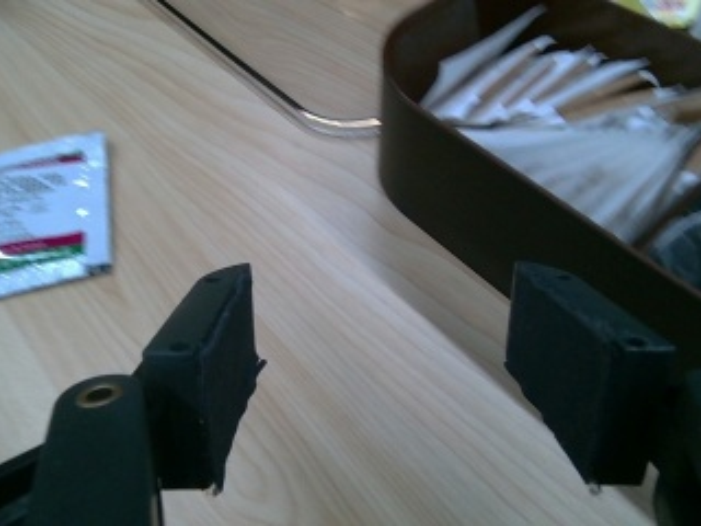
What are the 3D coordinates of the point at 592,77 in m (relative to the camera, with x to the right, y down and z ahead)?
(0.107, -0.082, 0.213)

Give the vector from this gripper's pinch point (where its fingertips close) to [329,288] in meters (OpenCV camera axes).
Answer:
(-0.015, 0.004, 0.090)

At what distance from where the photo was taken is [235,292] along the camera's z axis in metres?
0.086

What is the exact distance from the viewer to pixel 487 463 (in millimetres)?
166

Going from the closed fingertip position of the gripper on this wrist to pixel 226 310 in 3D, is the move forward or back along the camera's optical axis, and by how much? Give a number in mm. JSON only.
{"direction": "back", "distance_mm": 32}

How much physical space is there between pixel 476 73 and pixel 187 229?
0.151 metres

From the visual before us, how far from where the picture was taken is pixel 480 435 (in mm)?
171

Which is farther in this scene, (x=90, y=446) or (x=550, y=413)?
(x=550, y=413)

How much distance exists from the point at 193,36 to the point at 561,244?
0.259m

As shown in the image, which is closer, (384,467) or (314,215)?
(384,467)

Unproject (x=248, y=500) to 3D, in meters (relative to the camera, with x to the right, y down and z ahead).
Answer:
(-0.035, 0.081, 0.161)

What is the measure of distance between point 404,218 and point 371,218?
0.015 m

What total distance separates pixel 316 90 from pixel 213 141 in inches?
2.57

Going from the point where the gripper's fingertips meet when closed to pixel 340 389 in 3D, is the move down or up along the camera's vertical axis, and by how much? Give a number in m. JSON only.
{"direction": "down", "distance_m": 0.041}

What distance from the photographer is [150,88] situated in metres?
0.271

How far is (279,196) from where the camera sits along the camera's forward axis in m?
0.229

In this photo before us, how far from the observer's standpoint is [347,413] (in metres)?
0.176

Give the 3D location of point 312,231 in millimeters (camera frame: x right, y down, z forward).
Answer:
(-18, -15, 218)

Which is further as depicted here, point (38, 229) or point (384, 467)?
point (38, 229)

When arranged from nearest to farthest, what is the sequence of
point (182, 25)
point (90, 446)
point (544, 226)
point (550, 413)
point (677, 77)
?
1. point (90, 446)
2. point (550, 413)
3. point (544, 226)
4. point (677, 77)
5. point (182, 25)

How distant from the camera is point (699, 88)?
8.20 inches

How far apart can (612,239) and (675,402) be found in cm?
8.0

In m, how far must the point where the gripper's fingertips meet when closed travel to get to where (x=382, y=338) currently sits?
0.082

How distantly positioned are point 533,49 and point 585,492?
19.0cm

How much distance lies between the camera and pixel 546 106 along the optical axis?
8.00 inches

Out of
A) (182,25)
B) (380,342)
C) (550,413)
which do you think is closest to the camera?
(550,413)

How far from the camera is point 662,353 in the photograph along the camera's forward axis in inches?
2.66
